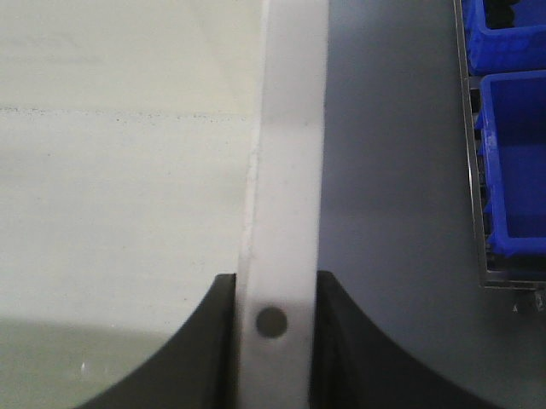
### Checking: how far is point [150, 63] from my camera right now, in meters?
0.269 metres

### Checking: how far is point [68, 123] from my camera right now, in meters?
0.428 metres

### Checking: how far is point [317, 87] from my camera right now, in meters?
0.102 metres

